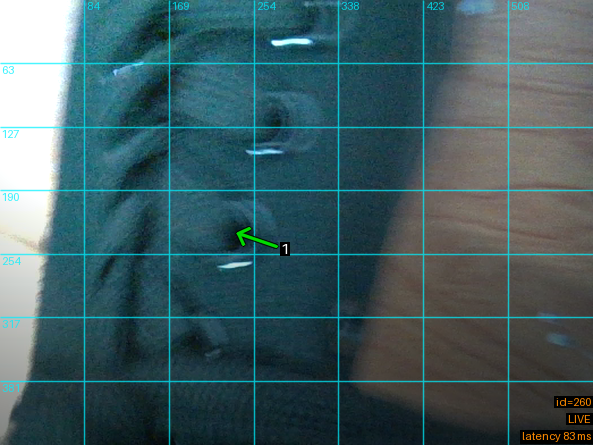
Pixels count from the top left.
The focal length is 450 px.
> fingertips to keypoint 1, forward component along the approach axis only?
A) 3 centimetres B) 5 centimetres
A)
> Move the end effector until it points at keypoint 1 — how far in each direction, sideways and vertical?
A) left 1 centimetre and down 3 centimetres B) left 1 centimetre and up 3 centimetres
B)
